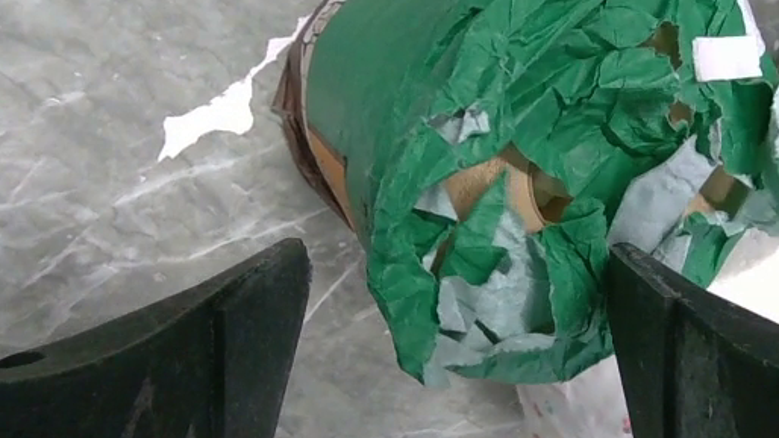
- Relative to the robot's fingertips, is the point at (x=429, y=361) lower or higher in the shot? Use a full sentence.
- In the shot, the point at (x=429, y=361) appears lower than the robot's fingertips.
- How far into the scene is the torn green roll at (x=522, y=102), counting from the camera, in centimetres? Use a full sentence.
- From where the picture was taken, the torn green roll at (x=522, y=102) is about 11.7 cm away.
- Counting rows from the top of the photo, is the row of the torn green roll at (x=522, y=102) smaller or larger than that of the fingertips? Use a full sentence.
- The row number is smaller for the torn green roll at (x=522, y=102).
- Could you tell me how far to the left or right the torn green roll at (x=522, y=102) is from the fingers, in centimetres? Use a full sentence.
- For the fingers to line up with the torn green roll at (x=522, y=102), the hand should shift 1.2 cm right.
